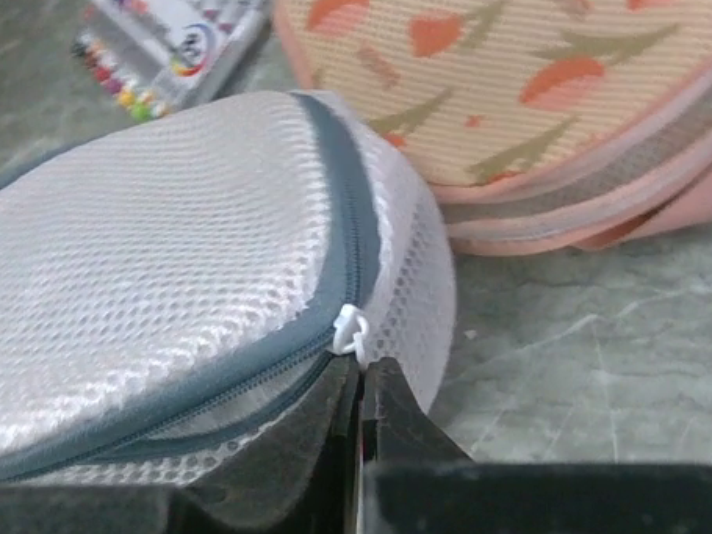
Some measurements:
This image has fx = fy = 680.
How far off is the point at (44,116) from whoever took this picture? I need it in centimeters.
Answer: Roughly 38.4 cm.
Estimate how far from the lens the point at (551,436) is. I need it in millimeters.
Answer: It's roughly 239 mm from the lens.
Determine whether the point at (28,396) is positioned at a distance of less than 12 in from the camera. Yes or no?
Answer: yes
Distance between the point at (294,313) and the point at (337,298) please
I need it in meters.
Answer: It's about 0.009 m.
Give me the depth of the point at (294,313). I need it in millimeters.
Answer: Roughly 143 mm.
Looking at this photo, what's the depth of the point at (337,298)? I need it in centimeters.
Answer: Depth: 14.4 cm.
